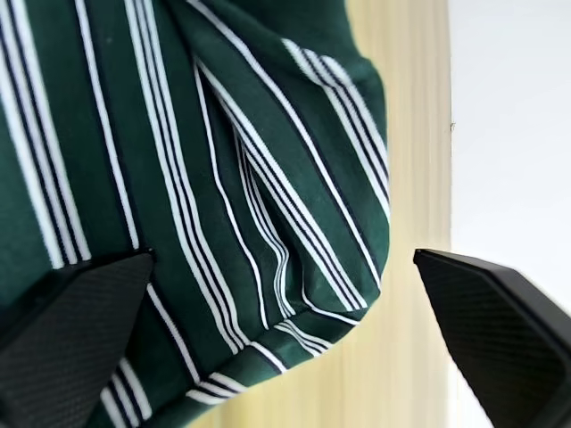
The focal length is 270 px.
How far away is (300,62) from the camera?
0.124 meters

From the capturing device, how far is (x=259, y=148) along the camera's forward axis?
0.401 feet

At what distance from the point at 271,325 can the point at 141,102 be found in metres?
0.109

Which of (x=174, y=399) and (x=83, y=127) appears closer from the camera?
(x=83, y=127)

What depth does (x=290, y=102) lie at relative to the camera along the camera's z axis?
12.6 cm

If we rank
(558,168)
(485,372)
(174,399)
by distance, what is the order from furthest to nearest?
(558,168) → (174,399) → (485,372)

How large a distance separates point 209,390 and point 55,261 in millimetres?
71

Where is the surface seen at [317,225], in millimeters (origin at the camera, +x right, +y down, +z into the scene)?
(18, -4, 149)

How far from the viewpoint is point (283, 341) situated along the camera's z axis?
0.446ft

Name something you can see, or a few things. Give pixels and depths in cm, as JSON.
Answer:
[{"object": "striped cloth", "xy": [223, 178], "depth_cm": 11.3}]

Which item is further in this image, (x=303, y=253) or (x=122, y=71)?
(x=303, y=253)

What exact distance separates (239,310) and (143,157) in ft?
0.239

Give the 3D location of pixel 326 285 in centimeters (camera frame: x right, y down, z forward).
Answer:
(2.5, 3.2, 16.0)

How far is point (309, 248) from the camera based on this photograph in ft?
0.483

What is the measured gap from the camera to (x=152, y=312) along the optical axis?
0.097m

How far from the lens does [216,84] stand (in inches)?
4.14

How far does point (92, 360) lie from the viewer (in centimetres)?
6.6
